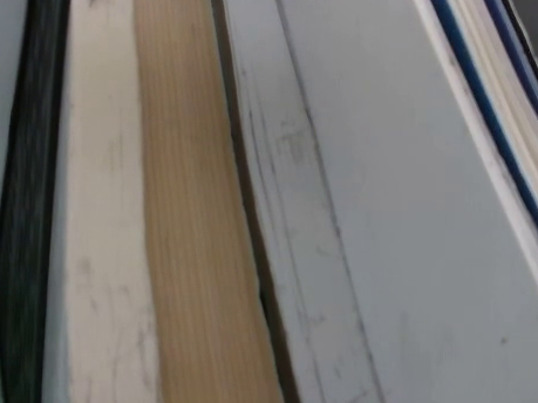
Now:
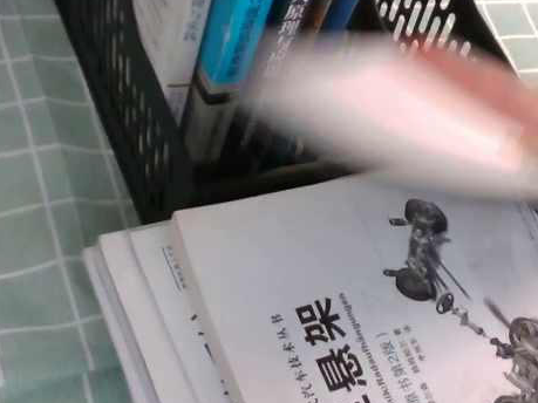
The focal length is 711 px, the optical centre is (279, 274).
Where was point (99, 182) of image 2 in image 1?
out of view
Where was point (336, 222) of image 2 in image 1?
out of view
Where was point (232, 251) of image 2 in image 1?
out of view
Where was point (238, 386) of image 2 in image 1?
out of view
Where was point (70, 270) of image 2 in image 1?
out of view
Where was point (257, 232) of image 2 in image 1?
out of view
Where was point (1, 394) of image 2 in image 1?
out of view
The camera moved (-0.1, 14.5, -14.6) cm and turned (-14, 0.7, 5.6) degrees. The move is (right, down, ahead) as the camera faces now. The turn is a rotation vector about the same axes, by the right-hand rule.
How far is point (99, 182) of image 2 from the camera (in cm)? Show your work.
Same point in image 1: out of view, so can't triangulate
Depth by eye ≈ 49.3 cm
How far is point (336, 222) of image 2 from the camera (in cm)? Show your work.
Same point in image 1: out of view, so can't triangulate
Depth by eye ≈ 39.0 cm
